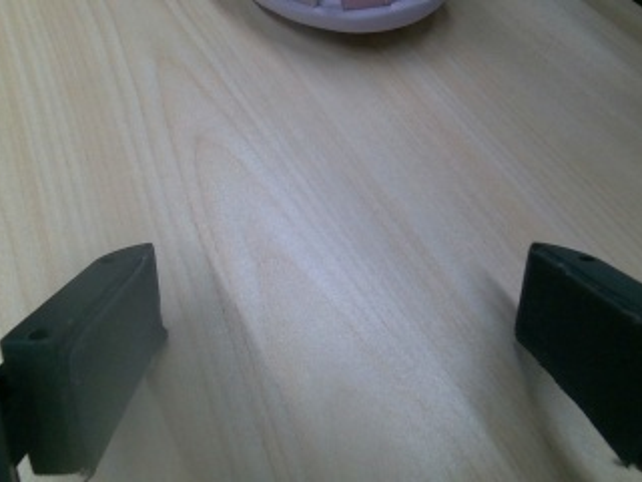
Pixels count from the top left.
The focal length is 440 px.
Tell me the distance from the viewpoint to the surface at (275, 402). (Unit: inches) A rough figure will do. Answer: 4 in
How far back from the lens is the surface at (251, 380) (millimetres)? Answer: 96 mm
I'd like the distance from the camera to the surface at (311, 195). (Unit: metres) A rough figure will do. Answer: 0.12 m
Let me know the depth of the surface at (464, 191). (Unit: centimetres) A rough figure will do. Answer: 12 cm
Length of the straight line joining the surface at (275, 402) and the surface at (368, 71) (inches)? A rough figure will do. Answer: 4 in
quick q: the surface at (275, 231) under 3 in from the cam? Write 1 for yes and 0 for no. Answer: 0
